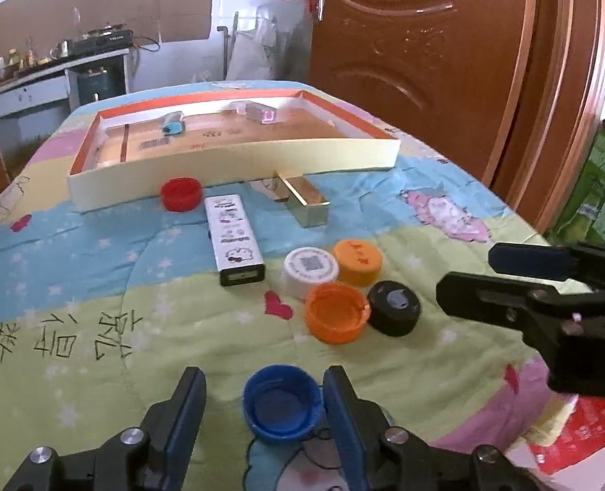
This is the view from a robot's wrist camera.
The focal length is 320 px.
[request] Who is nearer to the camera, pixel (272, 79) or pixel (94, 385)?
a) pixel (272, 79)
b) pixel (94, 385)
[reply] b
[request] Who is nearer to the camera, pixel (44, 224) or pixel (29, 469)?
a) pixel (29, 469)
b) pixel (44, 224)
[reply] a
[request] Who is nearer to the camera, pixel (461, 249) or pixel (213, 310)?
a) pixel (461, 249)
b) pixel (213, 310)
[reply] b
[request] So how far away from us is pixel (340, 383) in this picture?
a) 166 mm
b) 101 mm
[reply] b
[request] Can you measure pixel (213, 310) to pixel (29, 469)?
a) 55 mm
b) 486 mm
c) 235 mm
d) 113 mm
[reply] d
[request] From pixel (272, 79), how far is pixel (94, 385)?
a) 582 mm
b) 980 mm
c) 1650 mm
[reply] c
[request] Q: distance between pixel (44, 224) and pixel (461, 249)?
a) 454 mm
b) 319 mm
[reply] b
